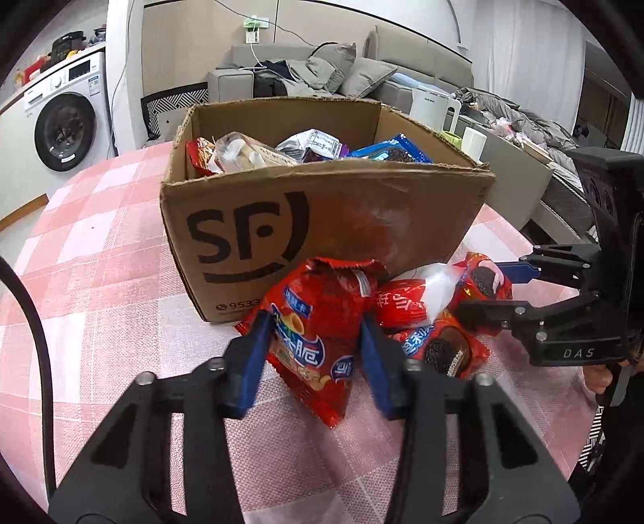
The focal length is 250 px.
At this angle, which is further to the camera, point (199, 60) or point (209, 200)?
point (199, 60)

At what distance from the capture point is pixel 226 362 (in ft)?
0.25

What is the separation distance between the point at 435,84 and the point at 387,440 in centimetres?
368.1

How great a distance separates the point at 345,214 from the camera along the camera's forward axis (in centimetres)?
12.9

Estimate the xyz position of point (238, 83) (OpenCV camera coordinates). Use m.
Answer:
(-0.525, -1.127, 1.333)

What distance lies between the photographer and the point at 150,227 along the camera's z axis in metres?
0.26

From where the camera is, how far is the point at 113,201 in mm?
301

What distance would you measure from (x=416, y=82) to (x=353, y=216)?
281.8cm

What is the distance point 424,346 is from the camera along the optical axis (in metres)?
0.14

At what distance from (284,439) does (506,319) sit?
16.0 centimetres

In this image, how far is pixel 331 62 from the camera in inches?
67.10

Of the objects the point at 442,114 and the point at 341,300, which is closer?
the point at 341,300

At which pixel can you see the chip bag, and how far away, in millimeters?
(318, 339), 107 millimeters

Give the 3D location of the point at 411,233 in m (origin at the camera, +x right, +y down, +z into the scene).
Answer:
(0.063, -0.011, 0.156)

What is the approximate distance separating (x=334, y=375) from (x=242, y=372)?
52 mm

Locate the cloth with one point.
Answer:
(101, 258)

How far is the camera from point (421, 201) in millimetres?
137

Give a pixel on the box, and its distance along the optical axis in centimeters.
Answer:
(322, 210), 12.3 centimeters

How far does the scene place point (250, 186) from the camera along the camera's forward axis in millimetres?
102

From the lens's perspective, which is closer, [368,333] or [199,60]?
[368,333]
